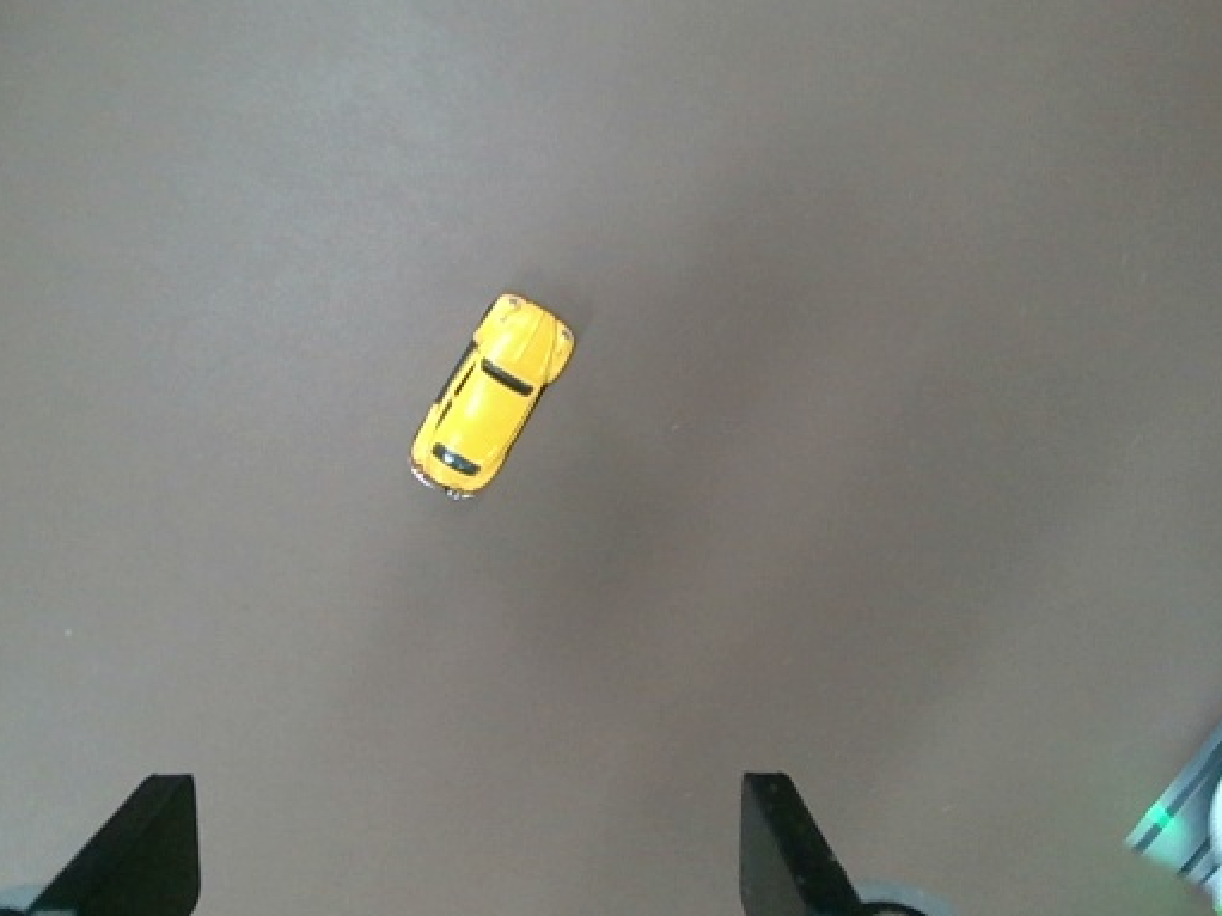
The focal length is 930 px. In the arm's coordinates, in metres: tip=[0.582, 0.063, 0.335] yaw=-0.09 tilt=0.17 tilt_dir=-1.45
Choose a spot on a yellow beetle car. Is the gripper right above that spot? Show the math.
Yellow beetle car: pixel (517, 350)
Spot straight below the gripper: (484, 413)
Gap right in the image ≈ 0.018 m
Gap up in the image ≈ 0.031 m
Image right, in the arm's axes = (cos(yaw), sin(yaw)) = (cos(-0.09), sin(-0.09)) = (0.996, -0.090)
Image up, in the arm's axes = (-sin(yaw), cos(yaw)) = (0.090, 0.996)
Move = gap right × image right + gap up × image up = 0.018 × (0.996, -0.090) + 0.031 × (0.090, 0.996) = (0.021, 0.029) m
New position = tip + move = (0.582, 0.063) + (0.021, 0.029) = (0.603, 0.092) m
Distance to move = √(0.021² + 0.029²) = 0.036 m
Lined up (within 0.02 m)? 0.036 ≥ 0.02, so no
